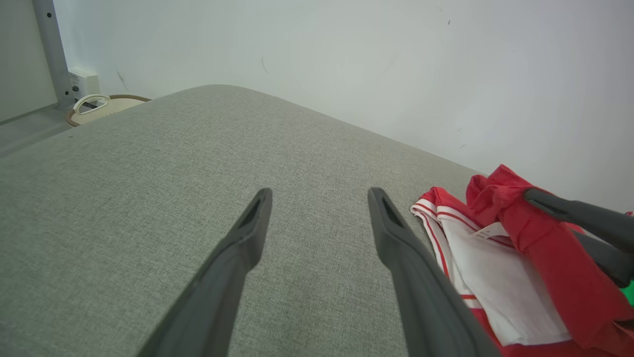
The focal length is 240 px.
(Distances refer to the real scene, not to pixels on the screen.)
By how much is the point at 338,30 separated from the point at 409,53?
0.173 metres

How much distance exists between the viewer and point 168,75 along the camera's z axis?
0.664m

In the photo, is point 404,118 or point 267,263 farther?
point 404,118

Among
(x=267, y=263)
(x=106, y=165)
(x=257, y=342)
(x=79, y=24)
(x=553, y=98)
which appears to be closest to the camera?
(x=257, y=342)

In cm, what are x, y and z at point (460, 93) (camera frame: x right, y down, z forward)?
(34.5, -22.9, 55.9)

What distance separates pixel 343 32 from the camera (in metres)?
0.545

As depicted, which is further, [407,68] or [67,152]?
[407,68]

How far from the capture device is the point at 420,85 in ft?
1.865

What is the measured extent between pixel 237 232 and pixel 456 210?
0.794 feet

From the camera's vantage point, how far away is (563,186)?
0.614 meters

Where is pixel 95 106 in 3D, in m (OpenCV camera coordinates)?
(-0.629, -0.236, 0.653)

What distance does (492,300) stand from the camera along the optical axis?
0.190 meters

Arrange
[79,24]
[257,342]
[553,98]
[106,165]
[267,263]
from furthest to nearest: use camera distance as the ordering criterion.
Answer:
[79,24] → [553,98] → [106,165] → [267,263] → [257,342]

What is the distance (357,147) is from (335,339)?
26.9cm

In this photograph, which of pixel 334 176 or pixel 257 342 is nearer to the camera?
pixel 257 342

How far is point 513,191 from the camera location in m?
0.194

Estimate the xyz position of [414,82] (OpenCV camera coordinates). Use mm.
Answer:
(238, -258, 567)

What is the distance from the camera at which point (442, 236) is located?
0.788 feet

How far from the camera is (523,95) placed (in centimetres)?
53.4

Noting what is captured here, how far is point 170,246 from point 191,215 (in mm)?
30

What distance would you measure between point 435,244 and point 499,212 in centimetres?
6.3

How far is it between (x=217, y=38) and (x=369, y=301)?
0.692 metres

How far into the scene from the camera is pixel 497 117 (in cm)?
56.8
